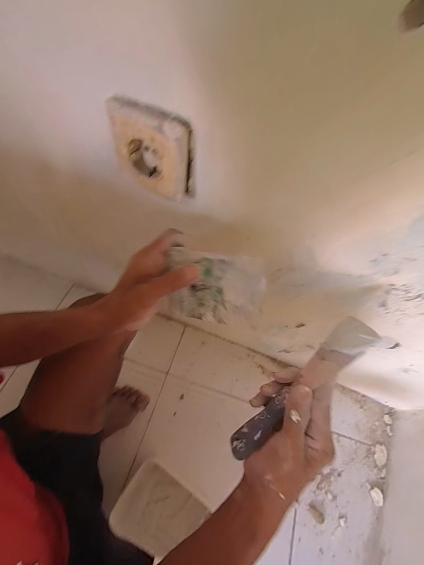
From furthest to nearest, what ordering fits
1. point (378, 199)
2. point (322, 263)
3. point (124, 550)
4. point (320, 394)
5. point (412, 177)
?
point (124, 550)
point (322, 263)
point (320, 394)
point (378, 199)
point (412, 177)

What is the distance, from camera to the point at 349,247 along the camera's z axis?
260mm

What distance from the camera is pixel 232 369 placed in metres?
0.702

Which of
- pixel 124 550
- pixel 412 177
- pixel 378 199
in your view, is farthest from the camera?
pixel 124 550

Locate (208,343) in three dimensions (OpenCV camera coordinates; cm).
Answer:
(-1.1, 19.0, 73.4)

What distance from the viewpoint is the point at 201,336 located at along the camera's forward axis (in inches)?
29.29

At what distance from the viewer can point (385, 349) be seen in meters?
0.417

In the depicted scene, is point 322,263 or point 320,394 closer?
point 320,394

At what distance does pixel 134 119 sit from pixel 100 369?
0.341m

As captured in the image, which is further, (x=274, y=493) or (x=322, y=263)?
(x=322, y=263)

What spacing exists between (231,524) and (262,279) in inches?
9.82

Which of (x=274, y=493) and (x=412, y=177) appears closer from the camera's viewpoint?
(x=412, y=177)

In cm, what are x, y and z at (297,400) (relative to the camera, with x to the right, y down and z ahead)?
(8.5, 11.8, 23.7)

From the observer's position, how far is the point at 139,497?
0.529m

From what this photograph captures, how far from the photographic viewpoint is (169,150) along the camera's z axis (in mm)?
218

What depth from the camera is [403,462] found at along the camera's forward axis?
1.899 feet

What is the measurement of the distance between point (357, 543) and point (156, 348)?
2.169 ft

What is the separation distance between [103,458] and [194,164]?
2.200ft

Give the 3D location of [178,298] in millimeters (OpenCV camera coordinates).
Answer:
(-38, 18, 270)

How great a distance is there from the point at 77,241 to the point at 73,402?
11.92 inches

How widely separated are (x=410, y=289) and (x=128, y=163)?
1.155 ft

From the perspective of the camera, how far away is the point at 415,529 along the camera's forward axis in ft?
1.619

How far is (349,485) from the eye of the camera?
0.585 metres
